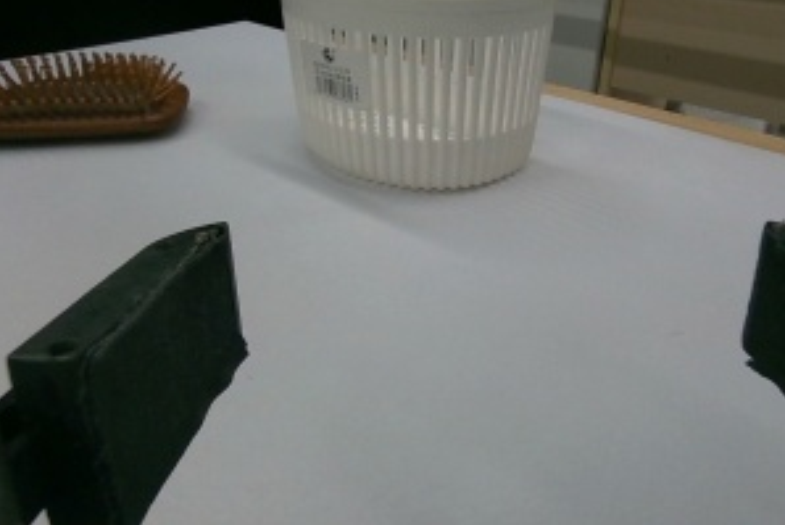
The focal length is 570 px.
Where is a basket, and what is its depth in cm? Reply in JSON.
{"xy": [417, 38], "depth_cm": 26.7}
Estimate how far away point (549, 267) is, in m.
0.251
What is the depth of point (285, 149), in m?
0.358
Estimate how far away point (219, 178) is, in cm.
32.1
